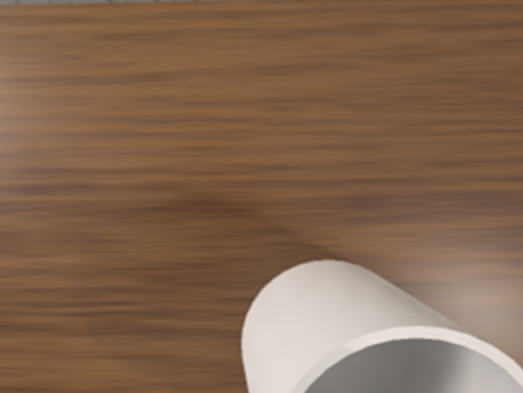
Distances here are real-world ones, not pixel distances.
1. Quick check: how far is the point at (x=478, y=27) from the point at (x=425, y=140)? Reply in plain English.
Roughly 0.052 metres.
2. What's the depth of the point at (x=174, y=10) in this frame? Reply in plain English.
It's about 0.187 metres away.
3. The point at (x=174, y=10) and the point at (x=474, y=302): distance? Reply in plain English.
The distance is about 0.183 metres.
4. I need to know: is the point at (x=474, y=302) over 0.5 metres from the camera? Yes or no?
No.
